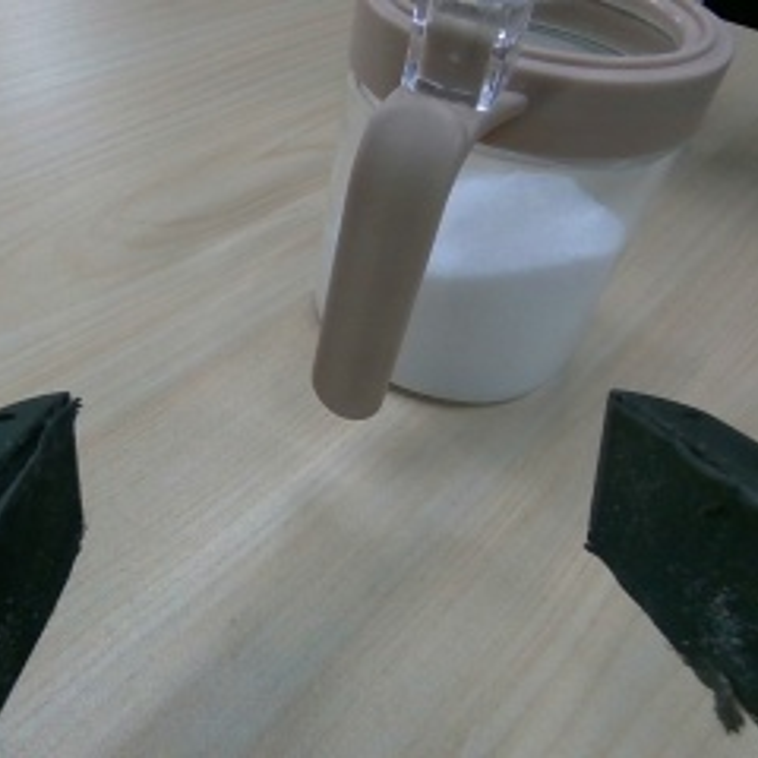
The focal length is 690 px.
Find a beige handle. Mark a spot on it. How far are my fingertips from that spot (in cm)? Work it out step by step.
Where the fingertips would meet: pixel (343, 424), depth ≈ 11.4 cm
Beige handle: pixel (421, 134), depth ≈ 11.6 cm
Forward = object depth − fingertip depth = 11.6 − 11.4 = 0.2 cm
Right of the fingertips ≈ 1.4 cm
Down from the fingertips ≈ -4.9 cm
Total distance = √(forward² + right² + down²) = √(0.2² + 1.4² + (-4.9)²) = 5.1 cm
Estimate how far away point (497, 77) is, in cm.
11.8
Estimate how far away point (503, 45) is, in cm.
11.5
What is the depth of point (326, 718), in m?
0.133
